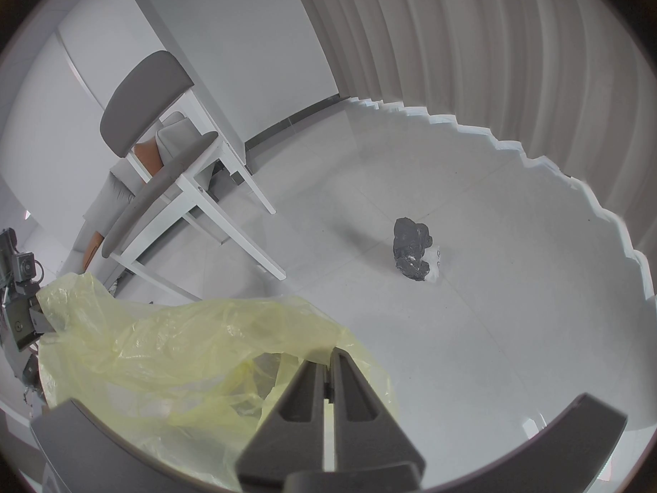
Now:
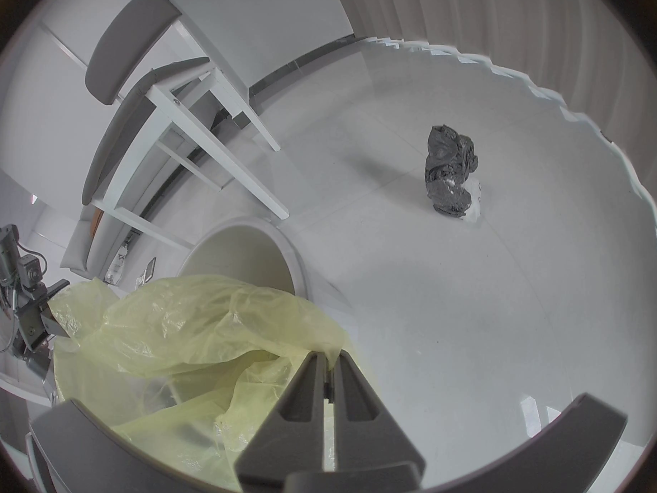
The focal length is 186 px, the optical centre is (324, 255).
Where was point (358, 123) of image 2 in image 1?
[342, 193]
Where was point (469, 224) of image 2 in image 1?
[430, 283]
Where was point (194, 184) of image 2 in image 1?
[190, 234]
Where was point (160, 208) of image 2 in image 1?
[155, 253]
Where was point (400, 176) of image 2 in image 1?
[376, 244]
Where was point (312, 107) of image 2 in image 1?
[303, 171]
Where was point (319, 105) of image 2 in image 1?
[308, 171]
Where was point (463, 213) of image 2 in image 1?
[422, 279]
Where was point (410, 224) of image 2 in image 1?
[385, 286]
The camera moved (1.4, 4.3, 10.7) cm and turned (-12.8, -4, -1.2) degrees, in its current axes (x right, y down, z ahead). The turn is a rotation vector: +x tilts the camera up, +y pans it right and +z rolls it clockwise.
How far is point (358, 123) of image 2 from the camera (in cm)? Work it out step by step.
Match in image 1: (342, 193)
Lens distortion: too large to triangulate
Depth by eye ~ 55.3 cm
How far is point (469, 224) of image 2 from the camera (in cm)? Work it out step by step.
Match in image 1: (430, 283)
Lens distortion: too large to triangulate
Depth by eye ~ 31.0 cm
